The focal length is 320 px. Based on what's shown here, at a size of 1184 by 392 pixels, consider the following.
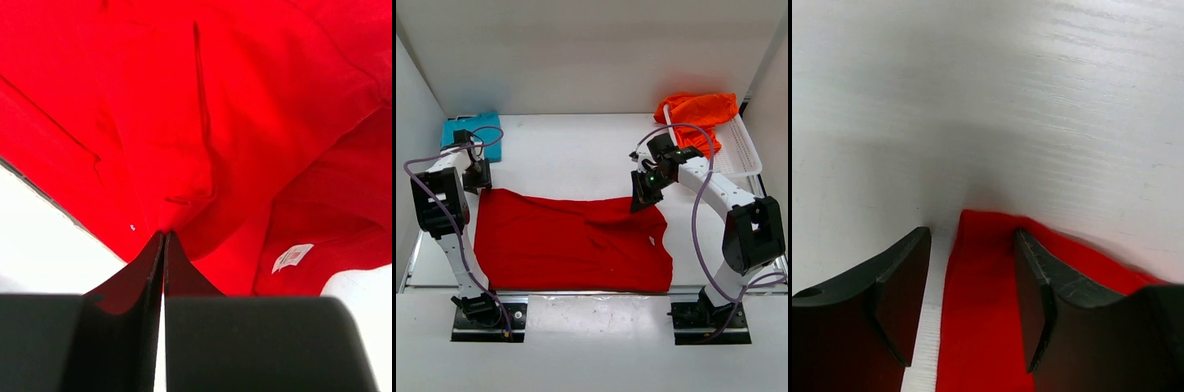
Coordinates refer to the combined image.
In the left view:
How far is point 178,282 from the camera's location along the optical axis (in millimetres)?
86

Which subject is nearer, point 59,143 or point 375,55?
point 375,55

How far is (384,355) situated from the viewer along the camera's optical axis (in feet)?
0.86

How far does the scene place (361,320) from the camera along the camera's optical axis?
0.26 meters

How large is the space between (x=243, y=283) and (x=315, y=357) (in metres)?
0.26

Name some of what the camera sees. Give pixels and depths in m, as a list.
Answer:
- white label [292, 257]: 0.242 m

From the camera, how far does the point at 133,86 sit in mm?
200

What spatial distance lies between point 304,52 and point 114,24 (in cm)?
11.7

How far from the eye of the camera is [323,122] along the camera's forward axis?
18.2cm

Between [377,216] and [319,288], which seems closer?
[377,216]

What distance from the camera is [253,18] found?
174 millimetres

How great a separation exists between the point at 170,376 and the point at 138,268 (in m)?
0.07

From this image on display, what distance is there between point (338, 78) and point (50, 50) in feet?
0.74

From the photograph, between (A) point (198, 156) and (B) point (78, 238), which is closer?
(A) point (198, 156)

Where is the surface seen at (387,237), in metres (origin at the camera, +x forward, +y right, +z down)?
(0.202, 0.118, 0.026)

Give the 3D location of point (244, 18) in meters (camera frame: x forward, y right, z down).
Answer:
(0.176, 0.026, -0.097)

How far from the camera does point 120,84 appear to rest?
0.20m

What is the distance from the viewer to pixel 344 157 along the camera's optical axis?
0.19m
